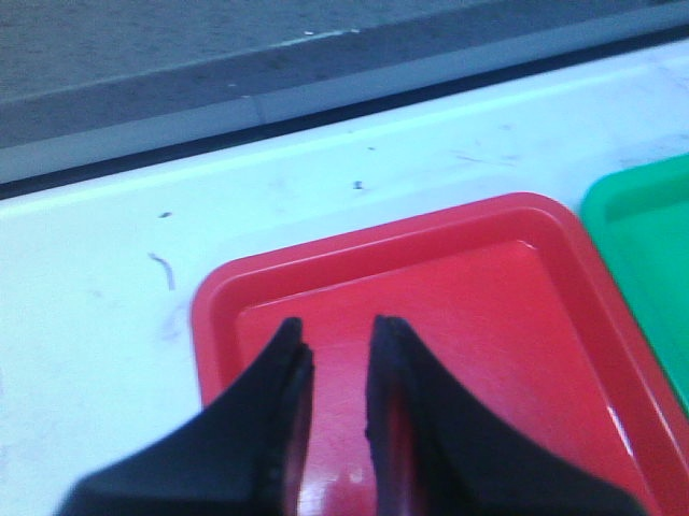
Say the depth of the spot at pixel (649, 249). 37.8cm
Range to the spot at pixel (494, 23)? 38.0cm
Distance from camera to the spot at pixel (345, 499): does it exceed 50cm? nope
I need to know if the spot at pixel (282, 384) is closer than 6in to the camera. yep
